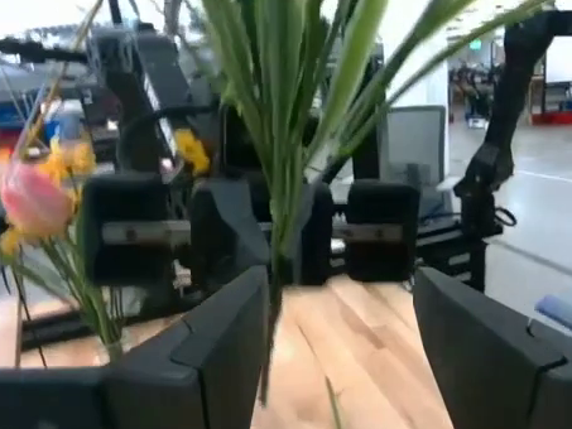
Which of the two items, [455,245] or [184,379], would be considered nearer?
[184,379]

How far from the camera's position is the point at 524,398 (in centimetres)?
6.0

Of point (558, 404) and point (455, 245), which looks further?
point (455, 245)

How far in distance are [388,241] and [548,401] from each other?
0.675ft

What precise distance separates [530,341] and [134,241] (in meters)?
0.22

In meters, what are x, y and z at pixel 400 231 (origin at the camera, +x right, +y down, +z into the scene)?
(0.073, 0.011, 0.255)

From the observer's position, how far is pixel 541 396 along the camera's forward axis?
0.184 ft

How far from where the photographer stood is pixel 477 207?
796mm

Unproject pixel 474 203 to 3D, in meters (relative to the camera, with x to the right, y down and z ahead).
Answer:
(0.375, -0.021, 0.795)

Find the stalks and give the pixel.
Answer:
[278,197]

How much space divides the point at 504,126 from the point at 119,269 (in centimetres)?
71.2

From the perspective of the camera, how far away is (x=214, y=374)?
0.06 meters

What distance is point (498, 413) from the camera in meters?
0.07

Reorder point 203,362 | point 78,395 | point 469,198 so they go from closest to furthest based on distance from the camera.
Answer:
point 78,395 → point 203,362 → point 469,198

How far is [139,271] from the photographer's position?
0.24m

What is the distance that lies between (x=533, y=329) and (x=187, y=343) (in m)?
0.06

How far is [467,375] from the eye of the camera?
3.00 inches

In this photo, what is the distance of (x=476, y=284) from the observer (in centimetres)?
82.1
